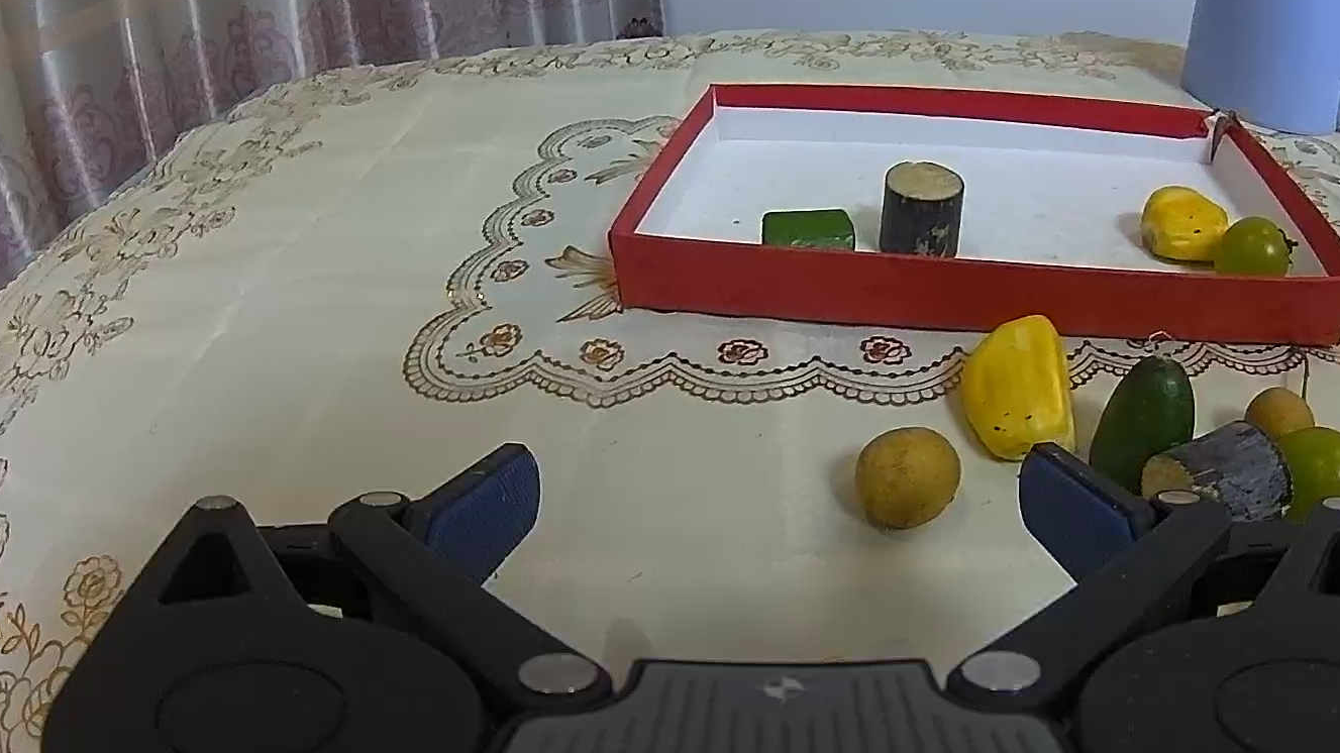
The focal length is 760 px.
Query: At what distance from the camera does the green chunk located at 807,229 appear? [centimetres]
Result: 29.0 cm from the camera.
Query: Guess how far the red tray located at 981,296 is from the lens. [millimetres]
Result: Close to 273 mm.
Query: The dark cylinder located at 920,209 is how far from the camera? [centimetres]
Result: Roughly 30.5 cm from the viewpoint.
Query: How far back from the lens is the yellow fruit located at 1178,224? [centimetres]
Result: 31.9 cm, roughly.
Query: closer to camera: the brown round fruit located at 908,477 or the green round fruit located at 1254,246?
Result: The nearer one is the brown round fruit.
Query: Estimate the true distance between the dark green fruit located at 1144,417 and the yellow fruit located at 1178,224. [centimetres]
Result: Somewhere around 15.5 cm.
